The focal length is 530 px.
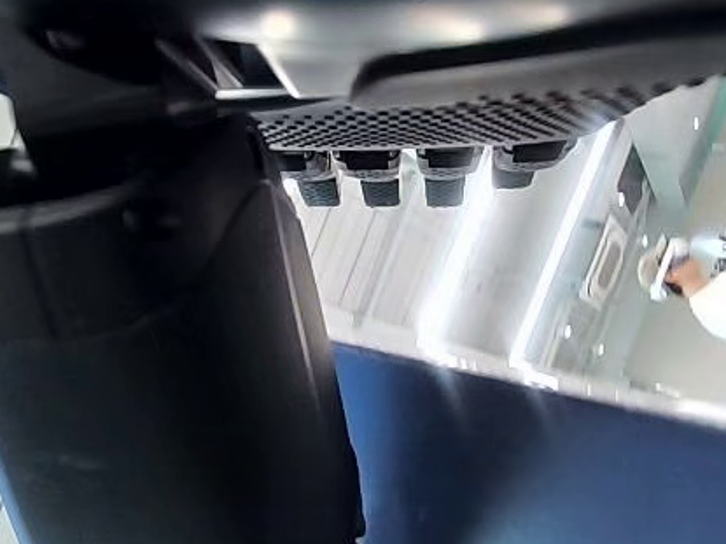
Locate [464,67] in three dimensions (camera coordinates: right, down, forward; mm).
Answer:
(11, -22, 56)

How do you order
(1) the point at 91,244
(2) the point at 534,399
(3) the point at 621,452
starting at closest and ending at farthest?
(1) the point at 91,244
(3) the point at 621,452
(2) the point at 534,399

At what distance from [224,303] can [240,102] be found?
0.033m

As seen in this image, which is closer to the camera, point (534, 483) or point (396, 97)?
point (396, 97)

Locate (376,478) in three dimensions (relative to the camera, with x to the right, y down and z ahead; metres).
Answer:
(0.003, 0.042, 0.108)

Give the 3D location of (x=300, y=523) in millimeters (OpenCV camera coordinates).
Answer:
(-7, 30, 63)

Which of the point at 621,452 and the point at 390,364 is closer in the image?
the point at 621,452

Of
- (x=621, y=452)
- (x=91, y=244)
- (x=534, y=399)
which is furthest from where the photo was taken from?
(x=534, y=399)

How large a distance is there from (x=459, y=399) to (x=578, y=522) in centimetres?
2.9

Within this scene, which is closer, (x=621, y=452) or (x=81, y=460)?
(x=81, y=460)

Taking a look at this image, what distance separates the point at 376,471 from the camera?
0.108 metres

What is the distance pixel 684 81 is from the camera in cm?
5.5

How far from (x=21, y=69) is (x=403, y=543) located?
9.8cm

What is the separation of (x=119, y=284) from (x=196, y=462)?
2.0cm

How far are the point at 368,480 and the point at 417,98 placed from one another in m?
0.078

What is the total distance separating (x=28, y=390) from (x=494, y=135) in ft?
0.224

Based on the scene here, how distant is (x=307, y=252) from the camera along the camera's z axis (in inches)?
2.94

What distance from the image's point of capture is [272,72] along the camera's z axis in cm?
6.8

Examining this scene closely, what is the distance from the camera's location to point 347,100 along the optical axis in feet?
0.221

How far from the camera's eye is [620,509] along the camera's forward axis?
73 millimetres

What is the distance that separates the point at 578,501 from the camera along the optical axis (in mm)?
83

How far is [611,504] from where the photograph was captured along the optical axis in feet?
0.247

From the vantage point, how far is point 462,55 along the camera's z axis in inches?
2.13
